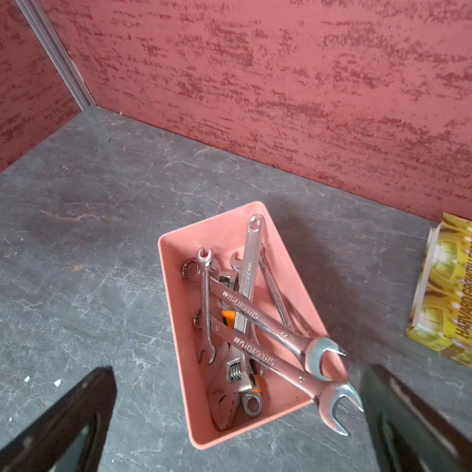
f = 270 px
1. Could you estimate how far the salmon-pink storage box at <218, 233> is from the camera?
Roughly 0.397 meters.
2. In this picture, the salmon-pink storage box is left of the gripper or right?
Left.
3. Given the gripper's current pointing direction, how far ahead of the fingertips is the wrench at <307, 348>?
Roughly 0.130 meters.
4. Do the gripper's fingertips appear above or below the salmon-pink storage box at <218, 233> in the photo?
Below.
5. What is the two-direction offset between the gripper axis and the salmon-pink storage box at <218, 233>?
Left: 0.025 meters; down: 0.091 meters.
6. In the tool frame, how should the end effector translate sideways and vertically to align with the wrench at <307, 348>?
Right: 0.074 meters; down: 0.131 meters.
